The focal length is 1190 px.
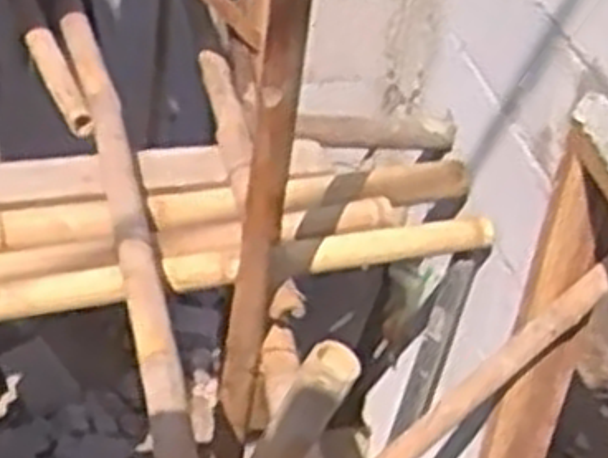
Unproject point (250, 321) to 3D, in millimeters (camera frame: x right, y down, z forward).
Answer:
(-77, 132, 1690)

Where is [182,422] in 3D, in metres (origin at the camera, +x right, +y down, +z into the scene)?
(-0.149, 0.237, 1.449)

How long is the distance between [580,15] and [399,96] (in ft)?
2.299

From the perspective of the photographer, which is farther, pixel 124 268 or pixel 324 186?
pixel 324 186

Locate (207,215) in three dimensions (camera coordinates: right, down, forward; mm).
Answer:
(-151, -20, 1862)

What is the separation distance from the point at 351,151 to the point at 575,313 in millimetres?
602

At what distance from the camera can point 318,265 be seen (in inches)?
72.61

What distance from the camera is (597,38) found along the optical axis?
1571 mm

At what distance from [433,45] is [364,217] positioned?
17.11 inches

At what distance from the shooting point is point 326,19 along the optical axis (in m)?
2.375

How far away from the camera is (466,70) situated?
205.6 centimetres

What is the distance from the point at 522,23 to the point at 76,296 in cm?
78.1

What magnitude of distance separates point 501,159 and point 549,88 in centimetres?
18.3

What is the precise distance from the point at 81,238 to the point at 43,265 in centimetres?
7.7

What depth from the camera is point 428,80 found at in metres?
2.210

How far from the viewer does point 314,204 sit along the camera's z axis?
190.7 cm

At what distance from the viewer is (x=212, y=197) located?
73.99 inches

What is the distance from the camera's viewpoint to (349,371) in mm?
996

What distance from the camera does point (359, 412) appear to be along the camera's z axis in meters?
2.609
